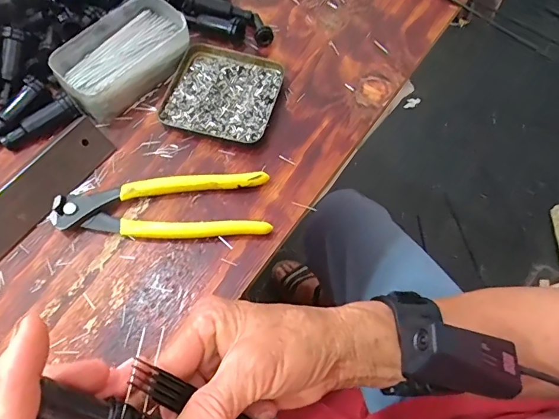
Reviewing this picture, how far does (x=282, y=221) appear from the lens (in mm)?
341

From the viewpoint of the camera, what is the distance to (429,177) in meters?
1.460

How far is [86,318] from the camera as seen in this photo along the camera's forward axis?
11.96 inches

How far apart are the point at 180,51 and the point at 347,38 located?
0.534ft

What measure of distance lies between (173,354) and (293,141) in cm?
21.0

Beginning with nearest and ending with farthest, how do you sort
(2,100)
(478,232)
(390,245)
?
(2,100)
(390,245)
(478,232)

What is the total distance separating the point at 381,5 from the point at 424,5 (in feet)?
0.146

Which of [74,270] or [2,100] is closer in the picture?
[74,270]

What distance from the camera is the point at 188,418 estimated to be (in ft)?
0.681

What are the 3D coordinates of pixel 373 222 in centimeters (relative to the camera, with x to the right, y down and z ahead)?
(12.7, 1.8, 57.1)

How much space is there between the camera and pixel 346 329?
0.829 feet

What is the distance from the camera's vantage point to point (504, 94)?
106.5cm

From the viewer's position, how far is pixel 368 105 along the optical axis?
15.41 inches

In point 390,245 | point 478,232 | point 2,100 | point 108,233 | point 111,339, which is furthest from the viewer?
point 478,232

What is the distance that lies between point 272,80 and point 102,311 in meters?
0.243

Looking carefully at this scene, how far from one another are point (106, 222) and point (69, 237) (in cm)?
3.0

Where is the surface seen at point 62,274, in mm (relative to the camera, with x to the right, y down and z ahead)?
(-163, 49, 316)

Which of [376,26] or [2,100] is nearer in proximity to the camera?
[2,100]

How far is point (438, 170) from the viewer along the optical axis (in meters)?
1.426

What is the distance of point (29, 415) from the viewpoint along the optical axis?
16.2 cm

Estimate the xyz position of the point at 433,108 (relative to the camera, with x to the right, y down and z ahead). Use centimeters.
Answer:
(43.3, -28.4, 118.2)

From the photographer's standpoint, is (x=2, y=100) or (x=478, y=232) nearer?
(x=2, y=100)

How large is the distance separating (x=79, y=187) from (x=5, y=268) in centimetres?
8.1
